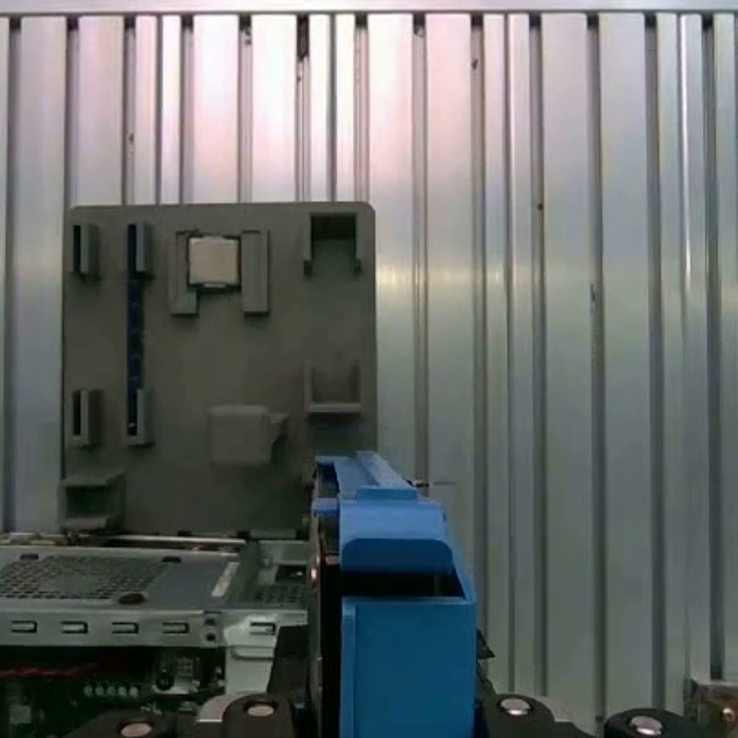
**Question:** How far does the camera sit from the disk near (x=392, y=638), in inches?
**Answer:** I'd say 4.4 inches.

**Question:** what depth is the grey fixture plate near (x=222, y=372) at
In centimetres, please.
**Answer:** 48.4 centimetres, roughly.

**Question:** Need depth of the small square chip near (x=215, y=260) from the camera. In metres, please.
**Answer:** The small square chip near (x=215, y=260) sits about 0.478 metres away.

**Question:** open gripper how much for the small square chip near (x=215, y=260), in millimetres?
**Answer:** I'd put it at 32 millimetres.

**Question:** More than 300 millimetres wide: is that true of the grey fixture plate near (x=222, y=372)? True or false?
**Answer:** false

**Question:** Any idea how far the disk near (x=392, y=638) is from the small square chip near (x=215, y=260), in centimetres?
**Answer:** The distance is about 39.4 centimetres.

